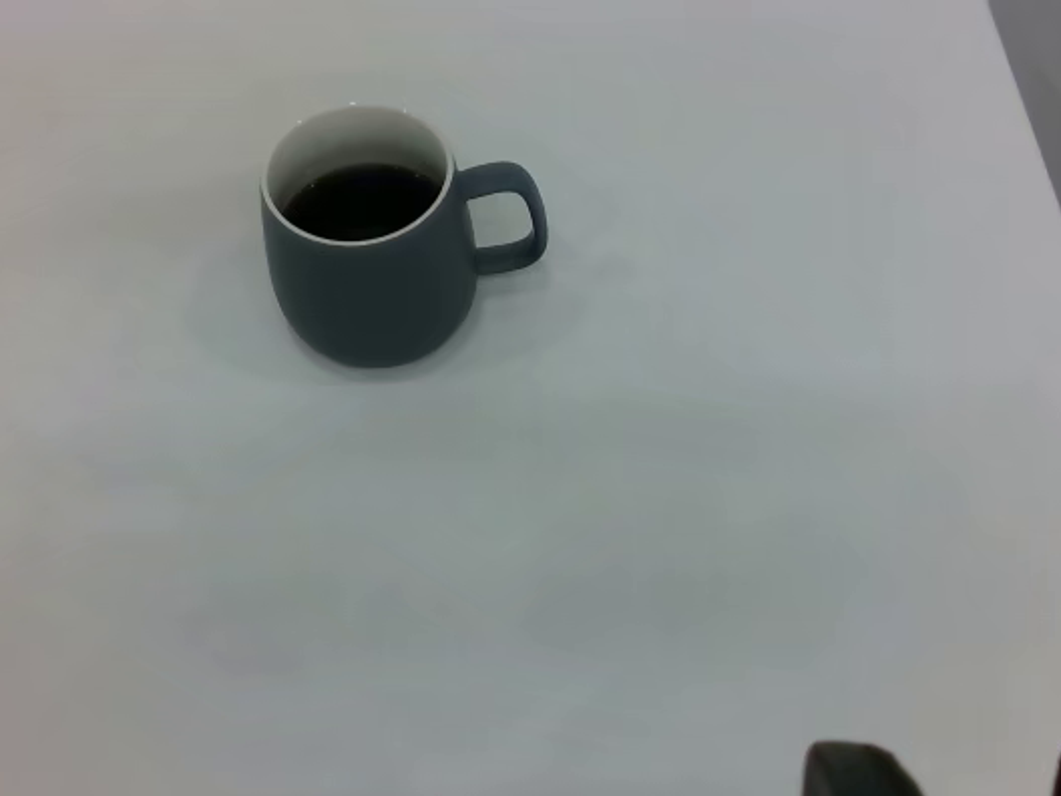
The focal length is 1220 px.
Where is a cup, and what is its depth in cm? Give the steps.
Pixel: (370, 270)
Endpoints: (299, 126), (467, 315)
Size in pixels = sqrt((467 - 299)**2 + (315 - 126)**2) = 253 px
True size ~ 11.3 cm
Depth = focal length * true size / size in pixels = 1220 * 11.3 / 253 = 54.5 cm
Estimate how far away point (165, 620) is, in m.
0.51
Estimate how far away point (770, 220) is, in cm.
61.2
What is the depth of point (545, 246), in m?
0.59
